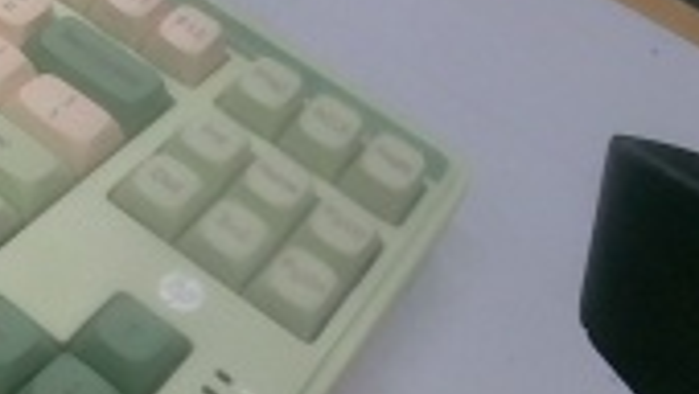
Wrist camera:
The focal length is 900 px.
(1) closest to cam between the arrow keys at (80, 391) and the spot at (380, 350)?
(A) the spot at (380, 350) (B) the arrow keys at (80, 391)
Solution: B
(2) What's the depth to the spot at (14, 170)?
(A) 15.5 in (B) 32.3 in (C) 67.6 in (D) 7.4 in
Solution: D
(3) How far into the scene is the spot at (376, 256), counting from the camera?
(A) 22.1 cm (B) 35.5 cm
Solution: A
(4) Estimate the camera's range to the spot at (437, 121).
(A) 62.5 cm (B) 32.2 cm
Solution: B
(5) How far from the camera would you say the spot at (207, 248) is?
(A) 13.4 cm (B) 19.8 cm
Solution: B
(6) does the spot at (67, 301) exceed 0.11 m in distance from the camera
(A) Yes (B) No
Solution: A
